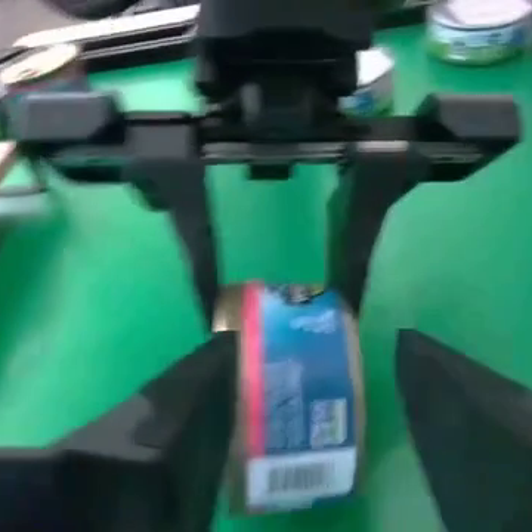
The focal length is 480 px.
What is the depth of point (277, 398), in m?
0.139
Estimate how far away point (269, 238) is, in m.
0.306
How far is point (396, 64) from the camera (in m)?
0.433
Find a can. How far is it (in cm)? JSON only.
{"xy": [478, 28], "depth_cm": 38.4}
